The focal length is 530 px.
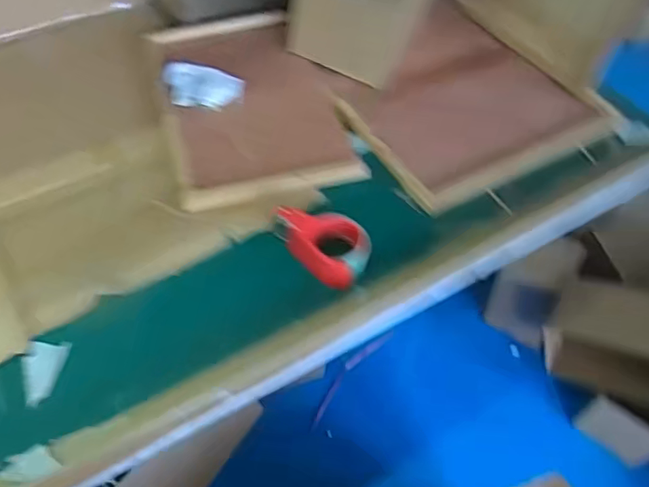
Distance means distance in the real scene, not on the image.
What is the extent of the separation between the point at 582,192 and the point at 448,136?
1.171ft

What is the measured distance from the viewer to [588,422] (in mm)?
1395

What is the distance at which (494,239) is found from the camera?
804mm

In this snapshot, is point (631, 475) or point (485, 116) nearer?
point (485, 116)

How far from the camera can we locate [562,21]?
97.6 cm

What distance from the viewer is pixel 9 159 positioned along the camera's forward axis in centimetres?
95.0

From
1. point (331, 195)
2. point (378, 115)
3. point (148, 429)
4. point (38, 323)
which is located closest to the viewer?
point (148, 429)

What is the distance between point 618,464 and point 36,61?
1671mm

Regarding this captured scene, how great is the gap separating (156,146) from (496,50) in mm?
696

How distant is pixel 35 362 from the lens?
0.667 meters

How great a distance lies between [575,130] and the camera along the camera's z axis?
96.1cm

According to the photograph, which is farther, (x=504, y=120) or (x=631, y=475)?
(x=631, y=475)

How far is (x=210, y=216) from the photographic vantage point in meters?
0.818

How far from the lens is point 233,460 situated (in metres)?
1.227

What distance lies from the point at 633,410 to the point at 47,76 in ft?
5.069

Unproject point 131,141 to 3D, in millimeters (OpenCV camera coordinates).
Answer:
(-323, -171, 884)

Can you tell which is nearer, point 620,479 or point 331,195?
point 331,195

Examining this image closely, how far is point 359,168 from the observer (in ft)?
2.843

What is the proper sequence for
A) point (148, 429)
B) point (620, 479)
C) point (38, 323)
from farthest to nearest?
point (620, 479), point (38, 323), point (148, 429)

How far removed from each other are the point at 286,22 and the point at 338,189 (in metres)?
0.391

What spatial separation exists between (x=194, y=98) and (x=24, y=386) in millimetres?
561

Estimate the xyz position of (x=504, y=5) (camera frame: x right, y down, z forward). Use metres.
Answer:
(0.358, -0.475, 1.055)

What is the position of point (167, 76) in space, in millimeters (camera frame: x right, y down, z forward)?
(-293, -310, 986)
